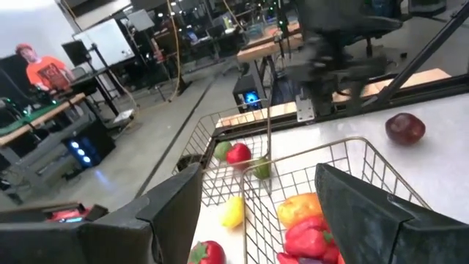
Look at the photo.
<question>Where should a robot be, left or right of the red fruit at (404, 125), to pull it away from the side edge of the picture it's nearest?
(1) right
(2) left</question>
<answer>(2)</answer>
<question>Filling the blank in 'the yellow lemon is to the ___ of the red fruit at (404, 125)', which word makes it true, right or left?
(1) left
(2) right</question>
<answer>(1)</answer>
